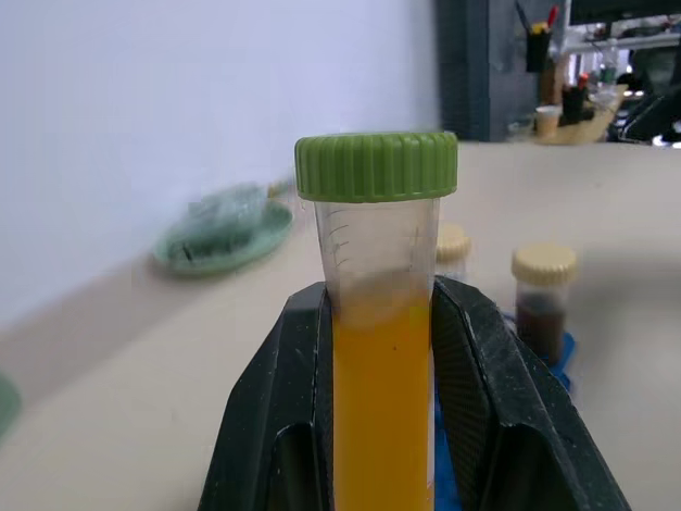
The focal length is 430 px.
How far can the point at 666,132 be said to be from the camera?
0.268 m

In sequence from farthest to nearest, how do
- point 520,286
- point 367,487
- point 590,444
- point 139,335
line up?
point 139,335 → point 520,286 → point 367,487 → point 590,444

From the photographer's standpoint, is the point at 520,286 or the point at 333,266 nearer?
the point at 333,266

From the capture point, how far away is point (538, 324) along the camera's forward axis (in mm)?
247

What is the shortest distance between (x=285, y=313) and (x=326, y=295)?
0.013 metres

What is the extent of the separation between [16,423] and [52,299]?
0.741 feet

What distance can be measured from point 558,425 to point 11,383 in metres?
0.502

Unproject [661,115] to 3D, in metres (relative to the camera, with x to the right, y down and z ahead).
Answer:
(0.201, -0.088, 0.264)

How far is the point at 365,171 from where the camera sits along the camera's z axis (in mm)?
76

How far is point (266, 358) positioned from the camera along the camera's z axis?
72 mm

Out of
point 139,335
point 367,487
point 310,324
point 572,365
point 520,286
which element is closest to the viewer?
point 310,324

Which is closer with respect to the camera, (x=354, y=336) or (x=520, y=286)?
(x=354, y=336)

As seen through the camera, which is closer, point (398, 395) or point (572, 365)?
point (398, 395)

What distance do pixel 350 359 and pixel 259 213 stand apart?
50.8cm

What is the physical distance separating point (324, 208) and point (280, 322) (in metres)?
0.024

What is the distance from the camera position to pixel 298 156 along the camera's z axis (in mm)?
85

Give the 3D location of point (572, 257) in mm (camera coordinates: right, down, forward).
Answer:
(125, 1, 230)

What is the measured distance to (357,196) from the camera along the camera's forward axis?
0.256 ft

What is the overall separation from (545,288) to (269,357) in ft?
0.669

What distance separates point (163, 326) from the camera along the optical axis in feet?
1.487

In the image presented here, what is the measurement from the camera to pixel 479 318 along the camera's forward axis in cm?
7.9

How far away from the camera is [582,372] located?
30.5 centimetres

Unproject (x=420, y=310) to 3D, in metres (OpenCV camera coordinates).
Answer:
(0.017, 0.012, 0.091)
